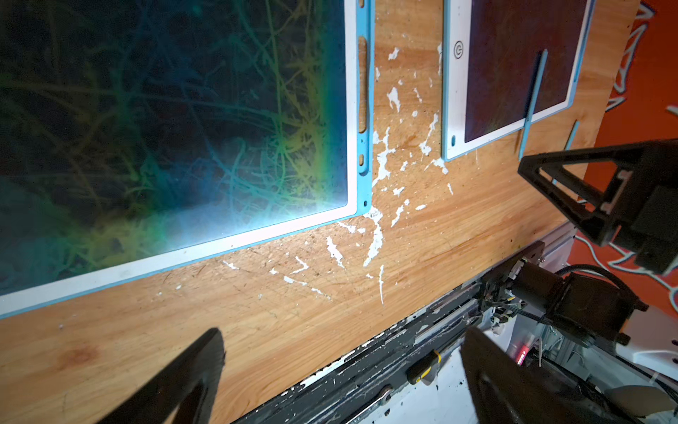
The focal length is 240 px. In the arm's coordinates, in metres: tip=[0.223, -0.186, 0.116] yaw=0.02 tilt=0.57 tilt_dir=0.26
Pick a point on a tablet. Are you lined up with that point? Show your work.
Tablet: at (500, 34)
Going straight down, the gripper lands at: (270, 242)
Offset right in the image ≈ 0.240 m
Offset up in the image ≈ 0.150 m
Image right, in the arm's axes = (cos(yaw), sin(yaw)) = (cos(0.02), sin(0.02)) = (1.000, 0.020)
Image up, in the arm's axes = (-sin(yaw), cos(yaw)) = (-0.020, 1.000)
Move = offset right × image right + offset up × image up = 0.240 × (1.000, 0.020) + 0.150 × (-0.020, 1.000) = (0.237, 0.155) m
Target = tip + move = (0.223, -0.186) + (0.237, 0.155) = (0.460, -0.031) m
Length of the move = √(0.237² + 0.155²) = 0.283 m
Lined up (within 0.02 m)? 0.283 ≥ 0.02, so no
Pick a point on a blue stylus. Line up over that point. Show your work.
Blue stylus: at (545, 53)
Going straight down, the gripper lands at: (270, 242)
Offset right in the image ≈ 0.336 m
Offset up in the image ≈ 0.144 m
Image right, in the arm's axes = (cos(yaw), sin(yaw)) = (cos(0.02), sin(0.02)) = (1.000, 0.020)
Image up, in the arm's axes = (-sin(yaw), cos(yaw)) = (-0.020, 1.000)
Move = offset right × image right + offset up × image up = 0.336 × (1.000, 0.020) + 0.144 × (-0.020, 1.000) = (0.333, 0.151) m
Target = tip + move = (0.223, -0.186) + (0.333, 0.151) = (0.556, -0.035) m
Length of the move = √(0.333² + 0.151²) = 0.366 m
Lined up to begin with (within 0.02 m)? 0.366 ≥ 0.02, so no
